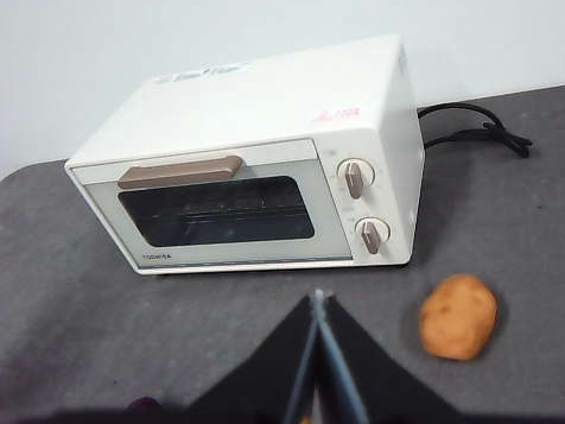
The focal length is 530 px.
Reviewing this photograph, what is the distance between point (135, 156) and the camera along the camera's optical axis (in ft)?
1.878

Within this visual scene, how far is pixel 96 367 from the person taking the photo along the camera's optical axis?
2.096 ft

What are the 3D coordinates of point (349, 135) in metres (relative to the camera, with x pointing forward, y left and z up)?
(0.482, -0.061, 0.069)

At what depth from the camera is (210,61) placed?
903 millimetres

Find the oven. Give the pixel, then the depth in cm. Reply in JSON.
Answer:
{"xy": [255, 163], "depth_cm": 53.7}

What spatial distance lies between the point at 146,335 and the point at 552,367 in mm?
443

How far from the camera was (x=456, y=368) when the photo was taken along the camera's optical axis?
19.31 inches

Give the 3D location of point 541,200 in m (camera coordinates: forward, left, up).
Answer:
(0.617, -0.308, 0.014)

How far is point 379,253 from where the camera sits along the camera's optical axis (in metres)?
0.570

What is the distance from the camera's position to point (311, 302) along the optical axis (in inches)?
4.82

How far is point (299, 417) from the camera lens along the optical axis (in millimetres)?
99

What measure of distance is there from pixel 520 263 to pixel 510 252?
1.9cm

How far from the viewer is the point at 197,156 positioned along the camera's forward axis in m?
0.548

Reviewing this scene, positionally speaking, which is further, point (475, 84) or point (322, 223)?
point (475, 84)

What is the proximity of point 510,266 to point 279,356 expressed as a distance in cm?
52.3

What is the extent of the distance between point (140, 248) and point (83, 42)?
0.448 m

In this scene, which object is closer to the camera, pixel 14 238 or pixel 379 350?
pixel 379 350

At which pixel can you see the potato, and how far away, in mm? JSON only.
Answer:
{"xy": [459, 317], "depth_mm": 469}

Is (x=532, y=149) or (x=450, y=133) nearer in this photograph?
(x=532, y=149)
